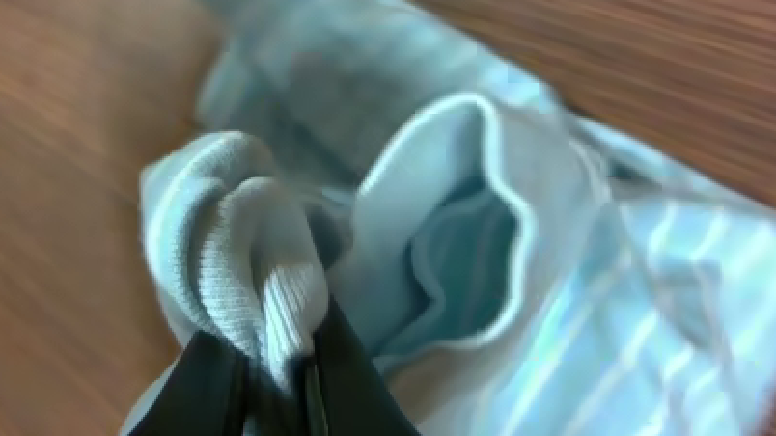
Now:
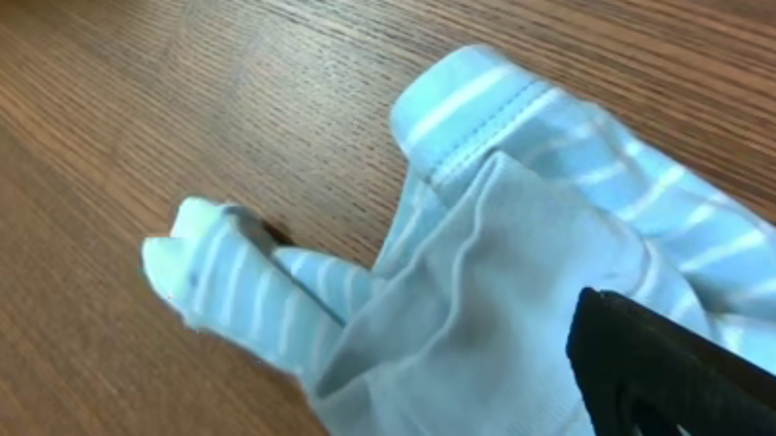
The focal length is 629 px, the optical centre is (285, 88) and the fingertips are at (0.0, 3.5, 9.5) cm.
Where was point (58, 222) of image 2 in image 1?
out of view
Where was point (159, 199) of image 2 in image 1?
[64, 104]
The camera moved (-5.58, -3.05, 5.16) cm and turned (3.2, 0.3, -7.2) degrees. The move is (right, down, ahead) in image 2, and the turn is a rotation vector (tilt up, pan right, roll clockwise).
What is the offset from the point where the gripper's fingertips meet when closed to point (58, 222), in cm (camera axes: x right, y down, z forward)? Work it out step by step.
In image 1: out of view, so can't triangulate
Depth by eye ≈ 25.8 cm
Right of the camera = (x - centre x) * depth / focal length = (58 - 285) * 25.8 / 629 = -9.3 cm
Down from the camera = (y - centre y) * depth / focal length = (222 - 88) * 25.8 / 629 = 5.5 cm
Offset = (right, down, depth) - fingertips = (-9.3, 5.5, 25.8) - (0.0, 3.5, 9.5) = (-9.3, 2.0, 16.3) cm
Between the fingers? no
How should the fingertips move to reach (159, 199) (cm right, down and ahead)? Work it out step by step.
In image 1: (64, 104)
Lens distortion: small
With the camera's turn undone = (64, 104) rotated by (-3.2, -0.3, 7.2) degrees = (57, 111)
Parallax in x = 57 - 159 = -102 px
Pixels from centre = 57 - 285 = -228 px
Depth = (focal length * move right - pixels from centre * move ahead) / parallax = (629 * (-5.58) - (-228) * 5.16) / (-102) = (-3509.82 - (-1176.48)) / (-102) = -2333.34 / (-102) = 22.9 cm
Right of the camera = (x - centre x) * depth / focal length = (159 - 285) * 22.9 / 629 = -4.6 cm
Down from the camera = (y - centre y) * depth / focal length = (199 - 88) * 22.9 / 629 = 4.0 cm
Offset = (right, down, depth) - fingertips = (-4.6, 4.0, 22.9) - (0.0, 3.5, 9.5) = (-4.6, 0.5, 13.4) cm
Between the fingers? no
